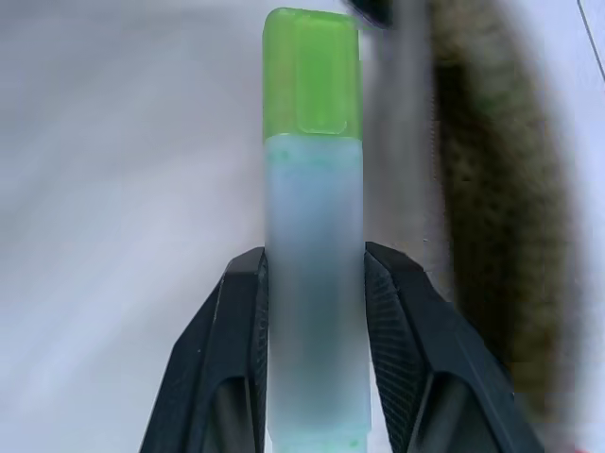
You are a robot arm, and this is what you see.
Please tell me the depth of the spot at (282, 427) as seen from the camera. In cm, please. Round it. Digits only.
=> 9
Please tell me the depth of the green-capped marker located at (316, 236) as seen from the camera. In cm, please. Round it. Digits only.
=> 9
Please tell me the depth of the spot at (268, 128) as seen from the camera. In cm, please. Round it. Digits only.
=> 9
Please tell me the depth of the spot at (304, 271) as seen from the camera. In cm, please. Round it. Digits only.
=> 9
